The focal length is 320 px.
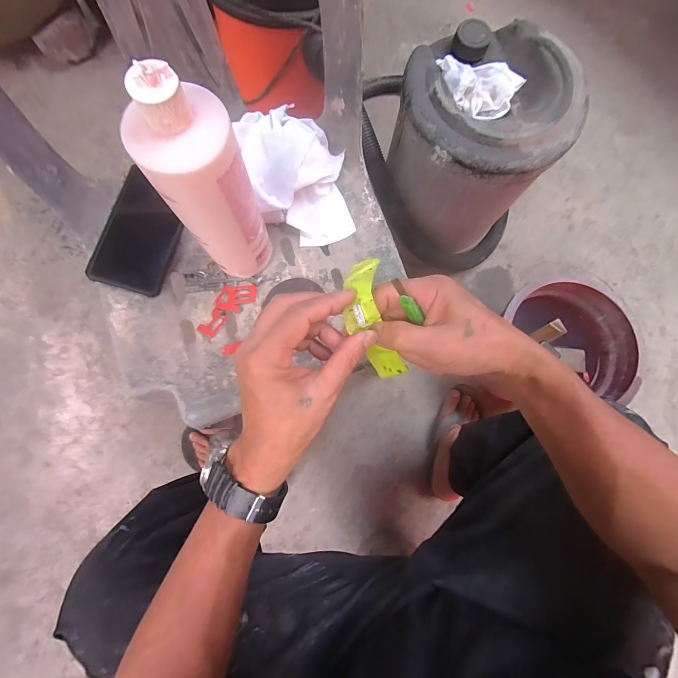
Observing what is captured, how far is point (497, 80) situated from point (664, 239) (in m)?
0.77

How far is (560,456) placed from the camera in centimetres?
27.7

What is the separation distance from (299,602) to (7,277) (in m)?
0.99

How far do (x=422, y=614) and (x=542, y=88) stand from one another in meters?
0.75

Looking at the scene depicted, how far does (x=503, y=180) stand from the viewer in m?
0.51

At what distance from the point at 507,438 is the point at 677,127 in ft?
3.75

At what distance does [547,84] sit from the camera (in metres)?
0.51

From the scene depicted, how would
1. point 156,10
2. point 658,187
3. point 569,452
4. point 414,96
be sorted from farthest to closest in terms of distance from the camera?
point 658,187
point 414,96
point 156,10
point 569,452

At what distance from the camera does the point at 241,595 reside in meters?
0.25

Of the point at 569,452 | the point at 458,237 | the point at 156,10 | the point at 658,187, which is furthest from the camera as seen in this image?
the point at 658,187

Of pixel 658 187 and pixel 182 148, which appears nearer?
pixel 182 148

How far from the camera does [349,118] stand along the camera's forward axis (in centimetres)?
40.8

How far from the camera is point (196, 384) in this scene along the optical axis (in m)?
0.39

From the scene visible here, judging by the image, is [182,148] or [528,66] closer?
[182,148]

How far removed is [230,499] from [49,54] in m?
1.25

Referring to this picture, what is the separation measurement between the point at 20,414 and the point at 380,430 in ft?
2.74

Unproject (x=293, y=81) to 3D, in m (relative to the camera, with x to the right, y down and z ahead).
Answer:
(-0.090, -0.511, 0.639)

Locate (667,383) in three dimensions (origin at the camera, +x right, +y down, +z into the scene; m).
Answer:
(0.812, 0.111, 0.797)

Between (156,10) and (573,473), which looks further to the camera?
(156,10)

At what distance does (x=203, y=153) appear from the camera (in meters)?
0.24

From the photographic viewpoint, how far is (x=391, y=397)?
0.79 metres

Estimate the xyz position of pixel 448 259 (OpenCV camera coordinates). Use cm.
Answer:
(25.3, -18.4, 74.6)

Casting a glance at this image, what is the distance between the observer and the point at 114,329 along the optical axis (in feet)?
1.27
